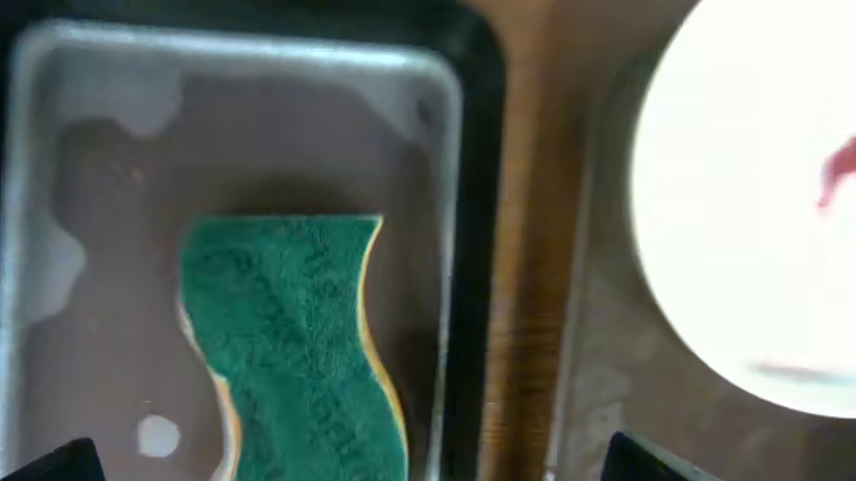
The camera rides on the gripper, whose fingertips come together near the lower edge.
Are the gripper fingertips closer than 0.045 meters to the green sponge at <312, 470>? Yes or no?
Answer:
No
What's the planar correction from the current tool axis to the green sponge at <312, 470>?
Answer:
Left 0.015 meters, down 0.065 meters
